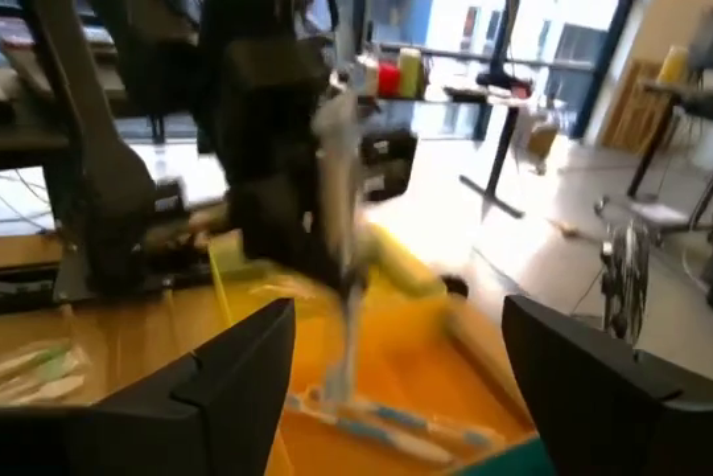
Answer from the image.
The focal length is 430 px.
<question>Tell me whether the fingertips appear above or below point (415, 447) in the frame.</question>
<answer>Above.</answer>
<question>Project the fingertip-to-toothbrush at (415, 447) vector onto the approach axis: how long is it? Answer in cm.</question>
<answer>About 19.7 cm.</answer>
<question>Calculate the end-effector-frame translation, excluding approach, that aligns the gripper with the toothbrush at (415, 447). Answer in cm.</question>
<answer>3.3 cm to the right, 25.5 cm down.</answer>
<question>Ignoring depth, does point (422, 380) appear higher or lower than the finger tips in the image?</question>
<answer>Lower.</answer>
